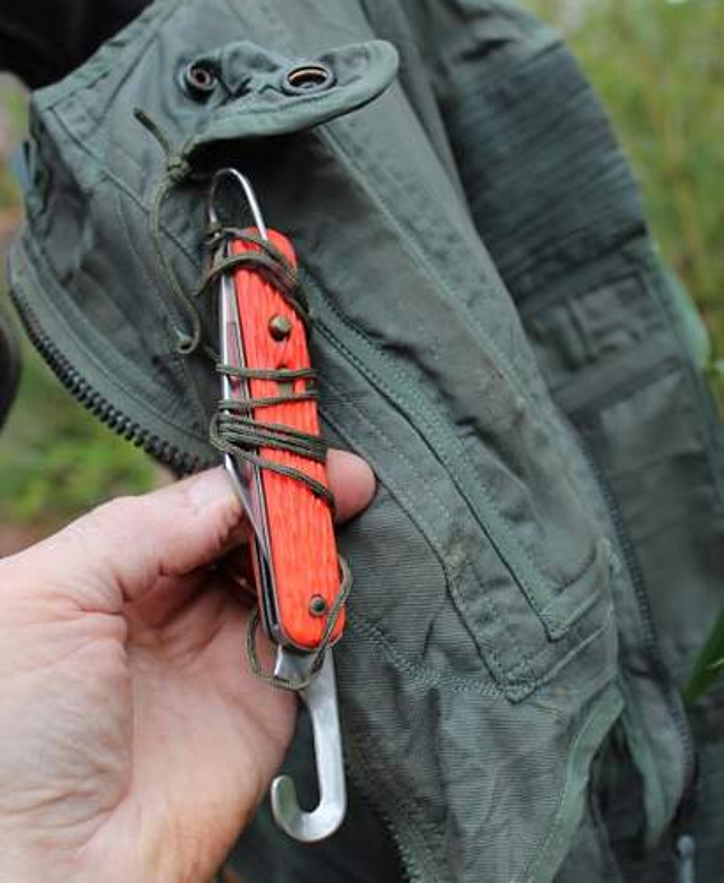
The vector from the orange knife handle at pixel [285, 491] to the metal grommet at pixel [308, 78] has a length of 10.9 cm.
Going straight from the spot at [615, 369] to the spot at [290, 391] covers 16.4 cm.
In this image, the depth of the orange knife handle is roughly 36.8 cm.
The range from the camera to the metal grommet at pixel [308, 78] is 37.7 cm.
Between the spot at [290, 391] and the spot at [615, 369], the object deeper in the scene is the spot at [615, 369].
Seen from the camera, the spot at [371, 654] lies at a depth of 38.1 cm.
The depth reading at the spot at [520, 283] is 50.3 cm.
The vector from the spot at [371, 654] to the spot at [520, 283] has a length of 17.4 cm.
